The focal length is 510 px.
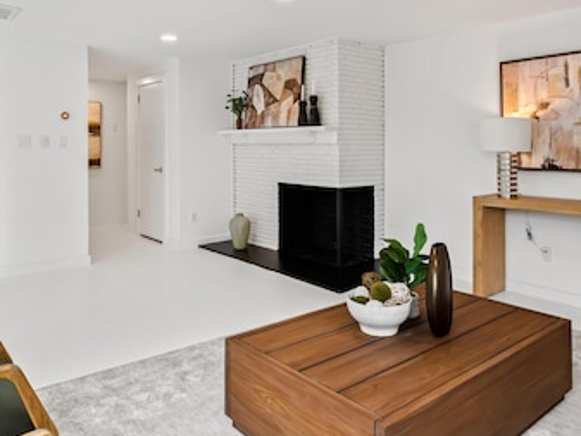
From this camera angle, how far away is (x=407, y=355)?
6.87ft

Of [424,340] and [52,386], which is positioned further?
[52,386]

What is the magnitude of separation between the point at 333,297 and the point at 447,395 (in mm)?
2528

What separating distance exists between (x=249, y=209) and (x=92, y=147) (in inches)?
116

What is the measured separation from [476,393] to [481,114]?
306cm

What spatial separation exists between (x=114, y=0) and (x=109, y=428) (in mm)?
2804

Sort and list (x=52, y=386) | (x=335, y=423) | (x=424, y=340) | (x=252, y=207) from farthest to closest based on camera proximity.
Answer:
1. (x=252, y=207)
2. (x=52, y=386)
3. (x=424, y=340)
4. (x=335, y=423)

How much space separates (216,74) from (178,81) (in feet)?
1.79

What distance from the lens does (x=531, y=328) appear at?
2396 millimetres

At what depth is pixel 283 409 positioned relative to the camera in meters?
2.04

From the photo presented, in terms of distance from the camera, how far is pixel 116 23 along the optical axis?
4256mm

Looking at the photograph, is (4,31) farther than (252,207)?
No

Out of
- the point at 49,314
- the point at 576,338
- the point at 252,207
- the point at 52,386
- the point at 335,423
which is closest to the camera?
the point at 335,423

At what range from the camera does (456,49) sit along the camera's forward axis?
177 inches

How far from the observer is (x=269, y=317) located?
3835 millimetres

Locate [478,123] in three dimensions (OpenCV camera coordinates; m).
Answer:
(1.68, -0.86, 4.41)

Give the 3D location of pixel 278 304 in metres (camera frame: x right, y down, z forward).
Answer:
(-0.09, 0.67, 4.16)

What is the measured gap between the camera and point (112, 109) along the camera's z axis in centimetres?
793

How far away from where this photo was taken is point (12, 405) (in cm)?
175

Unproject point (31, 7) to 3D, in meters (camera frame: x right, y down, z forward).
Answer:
(-1.94, -1.59, 3.73)

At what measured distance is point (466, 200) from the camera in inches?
181

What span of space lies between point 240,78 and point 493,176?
11.5 feet

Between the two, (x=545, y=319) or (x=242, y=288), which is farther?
(x=242, y=288)
